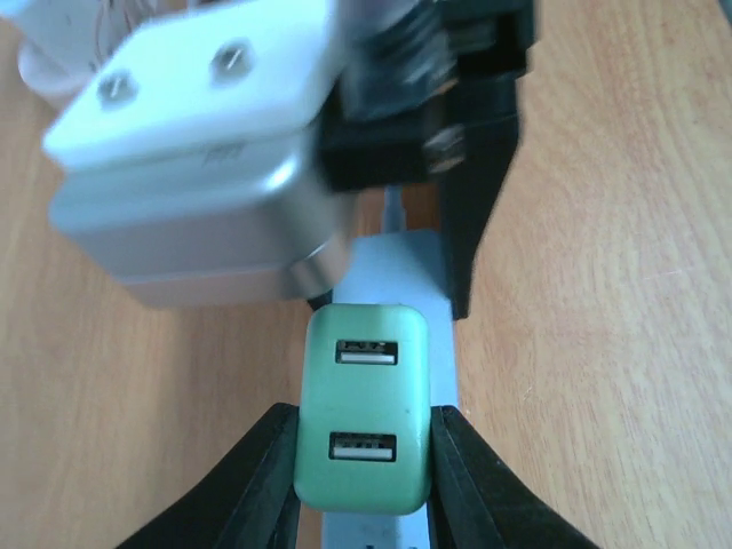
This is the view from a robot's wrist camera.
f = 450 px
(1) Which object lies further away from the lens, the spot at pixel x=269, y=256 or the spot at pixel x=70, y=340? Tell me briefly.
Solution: the spot at pixel x=70, y=340
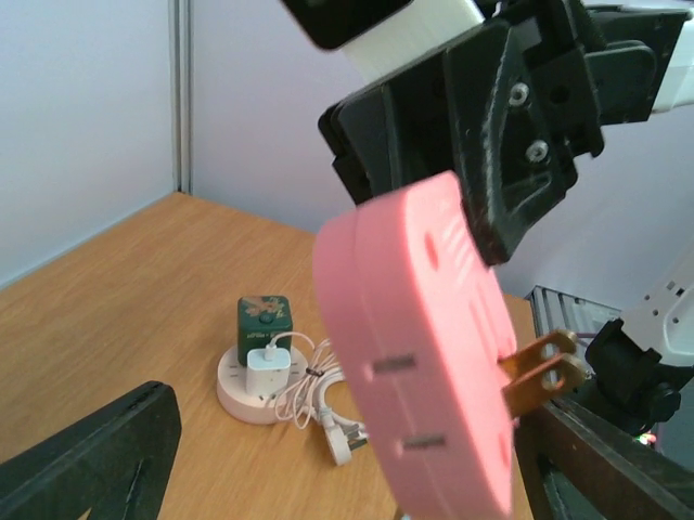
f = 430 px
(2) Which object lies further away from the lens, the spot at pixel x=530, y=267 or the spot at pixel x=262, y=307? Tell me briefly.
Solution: the spot at pixel x=530, y=267
